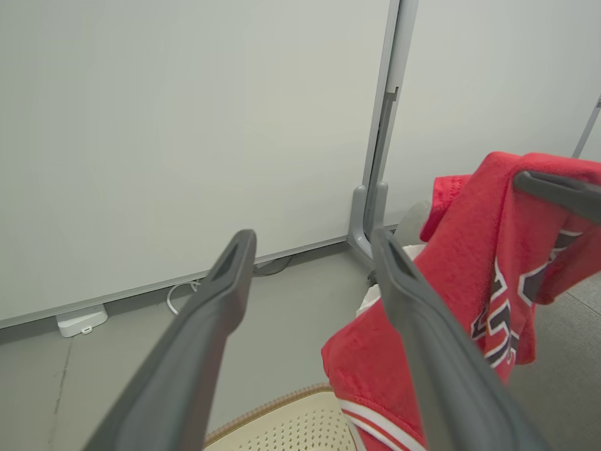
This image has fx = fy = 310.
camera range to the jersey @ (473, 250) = 16 centimetres
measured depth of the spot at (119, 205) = 61 centimetres
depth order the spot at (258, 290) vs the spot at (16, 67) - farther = the spot at (258, 290)
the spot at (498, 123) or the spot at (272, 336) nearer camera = the spot at (272, 336)
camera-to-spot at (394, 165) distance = 85 centimetres
